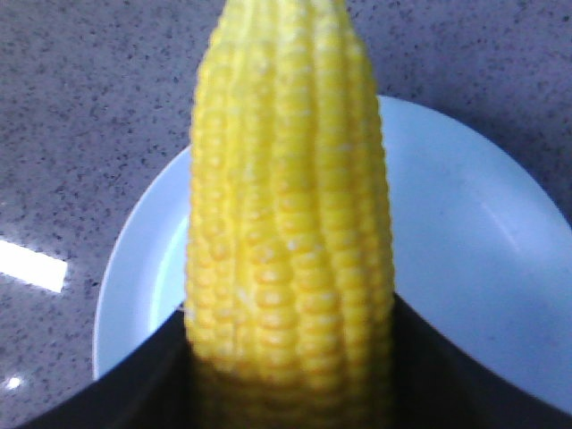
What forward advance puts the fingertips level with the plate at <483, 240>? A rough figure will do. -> approximately 0.05 m
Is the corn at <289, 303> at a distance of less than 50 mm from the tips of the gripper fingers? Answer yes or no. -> yes
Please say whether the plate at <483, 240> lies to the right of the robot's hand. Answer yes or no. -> yes
